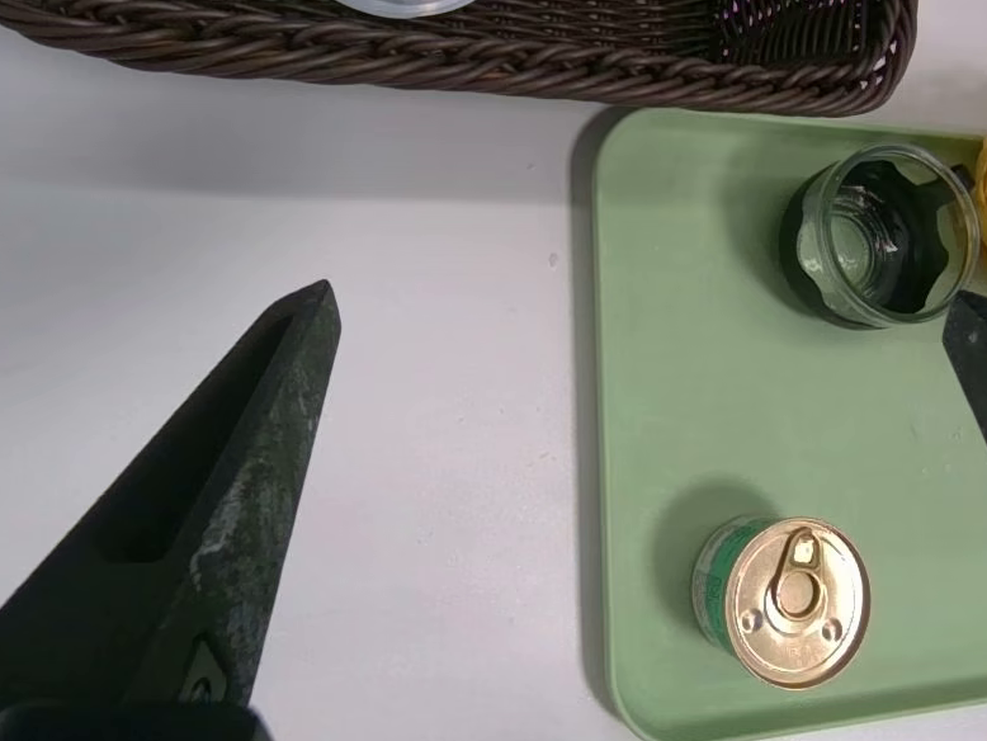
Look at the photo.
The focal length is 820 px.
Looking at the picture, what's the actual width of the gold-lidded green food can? approx. 2.8 inches
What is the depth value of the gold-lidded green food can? approx. 12.5 inches
